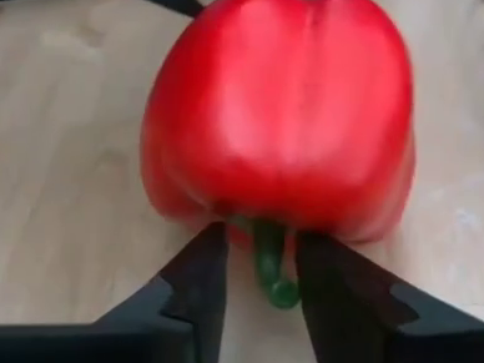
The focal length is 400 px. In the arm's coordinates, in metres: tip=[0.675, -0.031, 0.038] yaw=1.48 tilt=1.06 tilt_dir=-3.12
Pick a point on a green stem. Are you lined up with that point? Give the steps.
Green stem: pixel (281, 291)
Going straight down, the gripper lands at: (266, 238)
Error right in the image ~ 0.003 m
Error up in the image ~ -0.013 m
Image right, in the arm's axes = (cos(yaw), sin(yaw)) = (cos(1.48), sin(1.48)) = (0.091, 0.996)
Image up, in the arm's axes = (-sin(yaw), cos(yaw)) = (-0.996, 0.091)
Move = error right * image right + error up * image up = 0.003 * (0.091, 0.996) + (-0.013) * (-0.996, 0.091) = (0.013, 0.002) m
Goal = tip + move = (0.675, -0.031) + (0.013, 0.002) = (0.688, -0.029) m
Distance to move = sqrt(0.013**2 + 0.002**2) = 0.013 m
Lined up (within 0.02 m)? 0.013 < 0.02, so yes
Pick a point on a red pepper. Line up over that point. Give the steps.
Red pepper: pixel (278, 154)
Going straight down, the gripper lands at: (266, 238)
Error right in the image ~ 0.007 m
Error up in the image ~ 0.007 m
Image right, in the arm's axes = (cos(yaw), sin(yaw)) = (cos(1.48), sin(1.48)) = (0.091, 0.996)
Image up, in the arm's axes = (-sin(yaw), cos(yaw)) = (-0.996, 0.091)
Move = error right * image right + error up * image up = 0.007 * (0.091, 0.996) + 0.007 * (-0.996, 0.091) = (-0.006, 0.008) m
Goal = tip + move = (0.675, -0.031) + (-0.006, 0.008) = (0.669, -0.023) m
Distance to move = sqrt((-0.006)**2 + 0.008**2) = 0.010 m
Lined up before moving (within 0.02 m)? 0.010 < 0.02, so yes
